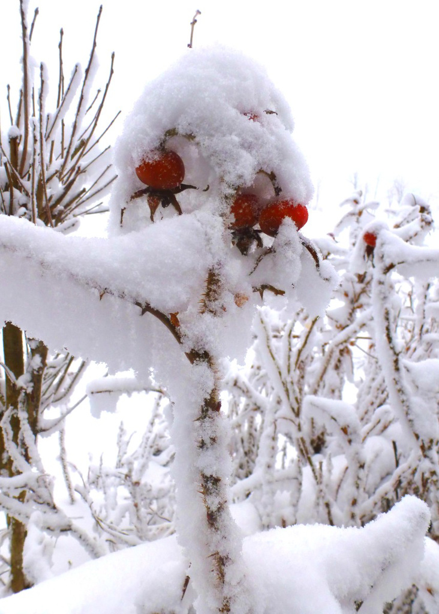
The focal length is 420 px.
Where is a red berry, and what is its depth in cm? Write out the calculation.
Pixel: (161, 169)
Endpoints: (135, 170), (183, 169)
Size in the image = sqrt((183 - 135)**2 + (170 - 169)**2) = 48 px
Actual size ~ 2.2 cm
Distance = focal length * actual size / size in the image = 420 * 2.2 / 48 = 19.3 cm
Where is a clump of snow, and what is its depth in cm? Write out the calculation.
Pixel: (212, 133)
Endpoints: (116, 148), (291, 120)
Size in the image = sqrt((291 - 116)**2 + (148 - 120)**2) = 177 px
Actual size ~ 8.7 cm
Distance = focal length * actual size / size in the image = 420 * 8.7 / 177 = 20.6 cm
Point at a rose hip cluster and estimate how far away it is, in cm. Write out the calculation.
Pixel: (241, 205)
Endpoints: (135, 169), (299, 229)
Size in the image = sqrt((299 - 135)**2 + (229 - 169)**2) = 175 px
Actual size ~ 8.6 cm
Distance = focal length * actual size / size in the image = 420 * 8.6 / 175 = 20.6 cm
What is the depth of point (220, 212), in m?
0.192
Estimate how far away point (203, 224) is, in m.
0.187
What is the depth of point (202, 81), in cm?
20.6
